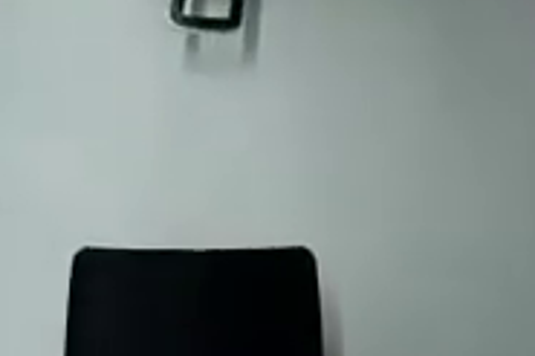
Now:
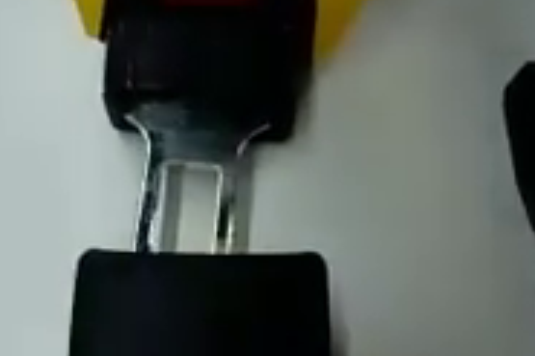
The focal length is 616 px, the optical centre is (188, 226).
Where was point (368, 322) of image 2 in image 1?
out of view
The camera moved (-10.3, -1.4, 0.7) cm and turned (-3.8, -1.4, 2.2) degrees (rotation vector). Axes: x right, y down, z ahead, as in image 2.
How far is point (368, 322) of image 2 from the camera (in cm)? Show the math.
Same point in image 1: out of view, so can't triangulate
Estimated depth ≈ 13.8 cm
